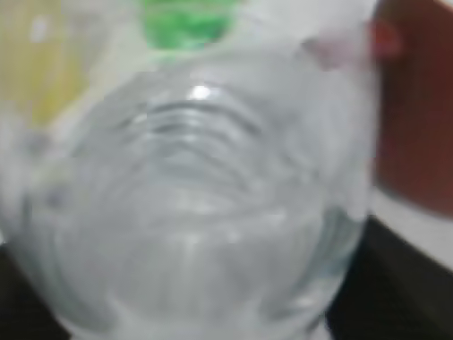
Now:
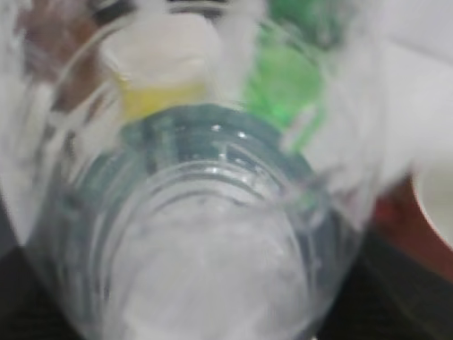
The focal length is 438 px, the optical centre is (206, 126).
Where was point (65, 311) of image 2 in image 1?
on the gripper
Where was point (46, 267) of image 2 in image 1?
on the gripper
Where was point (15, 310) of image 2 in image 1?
on the gripper
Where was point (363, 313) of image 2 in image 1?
on the gripper
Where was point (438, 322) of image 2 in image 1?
on the gripper
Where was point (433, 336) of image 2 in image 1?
on the gripper
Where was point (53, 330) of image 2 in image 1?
on the gripper
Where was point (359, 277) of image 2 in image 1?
on the gripper
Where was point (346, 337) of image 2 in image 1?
on the gripper
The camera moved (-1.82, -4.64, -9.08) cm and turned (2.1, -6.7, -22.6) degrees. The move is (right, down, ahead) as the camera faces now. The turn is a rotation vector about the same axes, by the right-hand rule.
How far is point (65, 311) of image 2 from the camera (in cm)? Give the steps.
Match in image 1: it moves with the camera, so can't triangulate
Depth by eye ≈ 9.1 cm
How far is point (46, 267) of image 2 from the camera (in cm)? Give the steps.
Match in image 1: it moves with the camera, so can't triangulate
Depth by eye ≈ 8.3 cm
